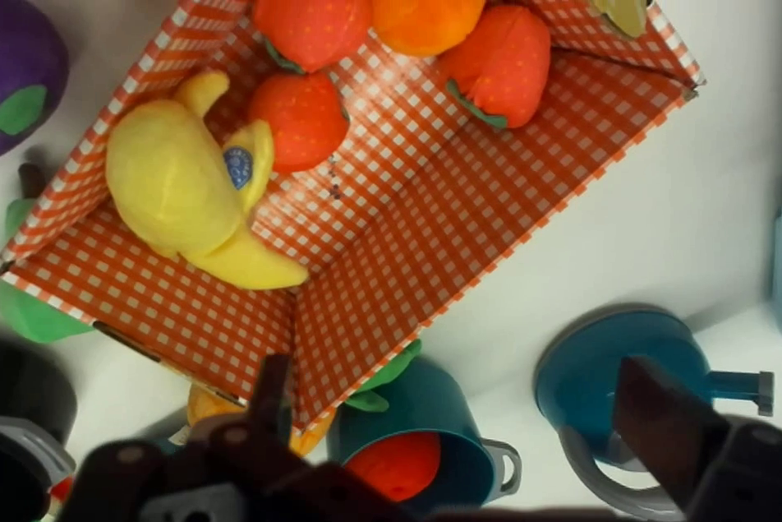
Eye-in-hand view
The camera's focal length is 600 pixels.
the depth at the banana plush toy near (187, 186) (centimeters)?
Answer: 24.1 cm or so.
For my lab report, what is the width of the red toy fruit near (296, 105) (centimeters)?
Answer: Close to 3.8 cm.
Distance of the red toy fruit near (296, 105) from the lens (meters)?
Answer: The camera is 0.285 m from the red toy fruit near (296, 105).
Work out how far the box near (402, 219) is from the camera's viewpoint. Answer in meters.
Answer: Roughly 0.354 m from the viewpoint.
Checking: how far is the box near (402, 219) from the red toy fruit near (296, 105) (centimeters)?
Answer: I get 10.0 cm.
